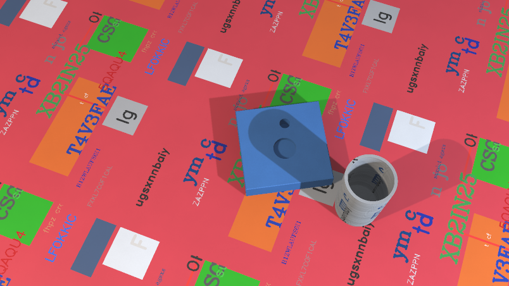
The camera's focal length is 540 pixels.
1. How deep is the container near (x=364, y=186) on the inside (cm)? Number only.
5.7
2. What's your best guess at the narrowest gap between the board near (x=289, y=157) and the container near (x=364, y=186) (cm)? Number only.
0.8
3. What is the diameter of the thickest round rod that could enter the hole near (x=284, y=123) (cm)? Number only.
0.9
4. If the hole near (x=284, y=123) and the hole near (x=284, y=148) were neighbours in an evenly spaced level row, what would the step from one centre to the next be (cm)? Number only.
2.2
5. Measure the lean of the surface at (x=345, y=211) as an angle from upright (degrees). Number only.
1
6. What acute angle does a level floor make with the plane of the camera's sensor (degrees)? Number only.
24
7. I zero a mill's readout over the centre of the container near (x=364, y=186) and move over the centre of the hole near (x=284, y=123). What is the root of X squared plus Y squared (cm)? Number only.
8.5
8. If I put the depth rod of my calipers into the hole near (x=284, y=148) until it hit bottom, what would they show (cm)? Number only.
0.4
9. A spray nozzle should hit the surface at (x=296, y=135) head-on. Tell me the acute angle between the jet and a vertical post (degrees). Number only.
0
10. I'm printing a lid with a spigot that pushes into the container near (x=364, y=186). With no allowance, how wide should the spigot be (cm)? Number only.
3.2
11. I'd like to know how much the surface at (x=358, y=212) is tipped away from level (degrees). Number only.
89
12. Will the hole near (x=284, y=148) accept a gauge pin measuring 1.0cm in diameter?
Yes
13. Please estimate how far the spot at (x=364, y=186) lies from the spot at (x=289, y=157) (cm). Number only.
6.4
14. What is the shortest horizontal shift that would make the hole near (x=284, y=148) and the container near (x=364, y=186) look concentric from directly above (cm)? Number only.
7.0
